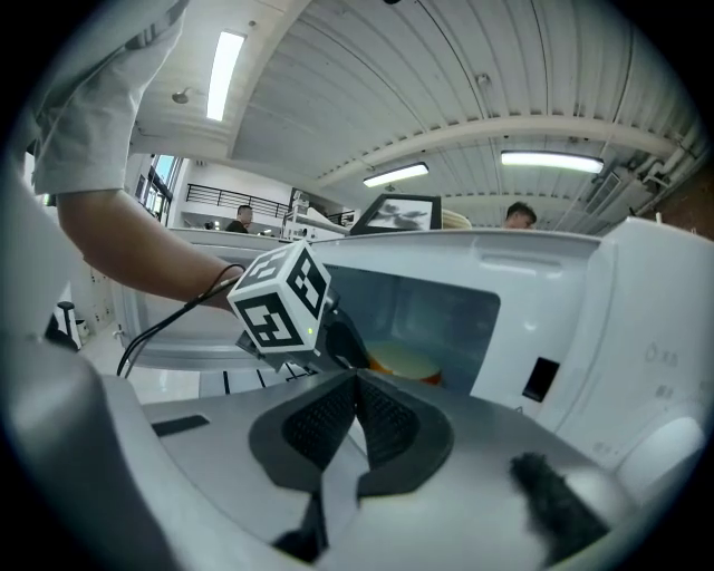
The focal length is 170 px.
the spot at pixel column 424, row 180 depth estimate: 8.9 feet
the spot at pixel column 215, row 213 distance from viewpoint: 18.1 feet
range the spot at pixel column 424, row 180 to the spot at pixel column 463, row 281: 11.5 feet
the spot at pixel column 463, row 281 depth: 0.3 feet
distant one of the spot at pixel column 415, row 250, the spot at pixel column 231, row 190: The spot at pixel column 231, row 190
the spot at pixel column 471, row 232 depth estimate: 0.3 feet
